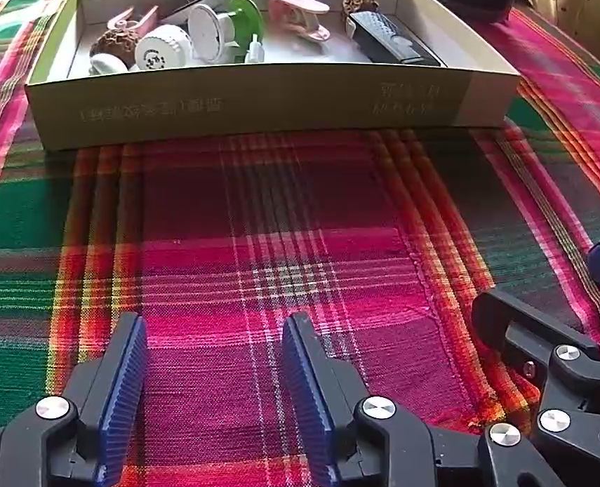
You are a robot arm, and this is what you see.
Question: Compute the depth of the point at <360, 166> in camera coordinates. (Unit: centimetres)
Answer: 18.5cm.

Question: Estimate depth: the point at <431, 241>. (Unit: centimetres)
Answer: 16.4cm.

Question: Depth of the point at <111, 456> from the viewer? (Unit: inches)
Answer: 2.8in.

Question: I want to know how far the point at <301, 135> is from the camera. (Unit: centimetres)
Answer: 19.1cm.

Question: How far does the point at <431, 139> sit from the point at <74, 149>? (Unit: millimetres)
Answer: 169mm.

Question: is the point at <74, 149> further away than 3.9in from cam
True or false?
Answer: True.

